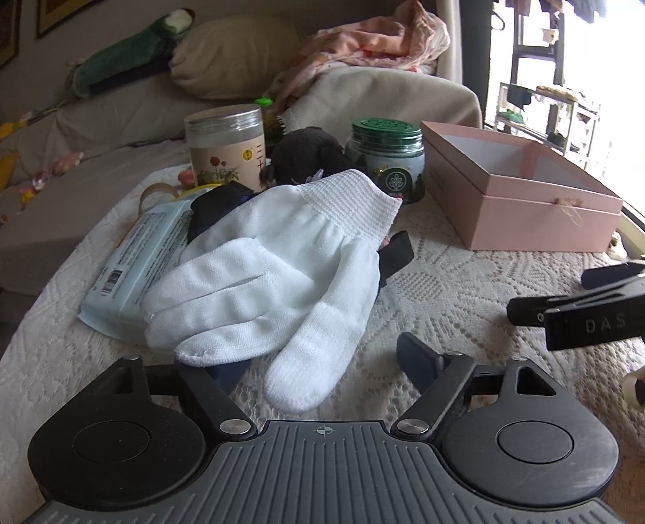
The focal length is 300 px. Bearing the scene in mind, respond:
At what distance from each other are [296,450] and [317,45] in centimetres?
73.1

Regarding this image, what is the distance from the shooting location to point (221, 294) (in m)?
0.125

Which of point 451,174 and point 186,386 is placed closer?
point 186,386

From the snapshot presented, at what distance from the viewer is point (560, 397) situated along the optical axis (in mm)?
59

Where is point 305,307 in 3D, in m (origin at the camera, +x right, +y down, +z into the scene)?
(-0.008, 0.018, 0.132)

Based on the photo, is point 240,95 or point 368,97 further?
point 240,95

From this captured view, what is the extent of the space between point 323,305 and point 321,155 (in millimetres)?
178

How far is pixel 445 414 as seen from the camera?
0.065m

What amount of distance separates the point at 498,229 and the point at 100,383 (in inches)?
10.58

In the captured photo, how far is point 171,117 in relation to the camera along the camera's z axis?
2.876 feet

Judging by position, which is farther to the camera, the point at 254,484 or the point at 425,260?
the point at 425,260

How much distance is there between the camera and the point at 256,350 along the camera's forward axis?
0.110 meters

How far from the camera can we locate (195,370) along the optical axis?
86 millimetres

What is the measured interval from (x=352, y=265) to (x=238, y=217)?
0.223ft

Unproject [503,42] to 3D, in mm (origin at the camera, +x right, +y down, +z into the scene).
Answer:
(1837, -2268, 2018)

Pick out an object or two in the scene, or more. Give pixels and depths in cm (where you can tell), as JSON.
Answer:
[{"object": "dark plush", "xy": [311, 155], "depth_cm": 26.1}, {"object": "light blue wipes pack", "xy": [137, 265], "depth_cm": 18.3}, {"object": "white knit glove", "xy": [278, 273], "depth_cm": 14.0}, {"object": "clear-lidded canister", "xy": [225, 147]}]

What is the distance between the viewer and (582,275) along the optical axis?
0.196 meters

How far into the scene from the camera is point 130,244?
0.653ft
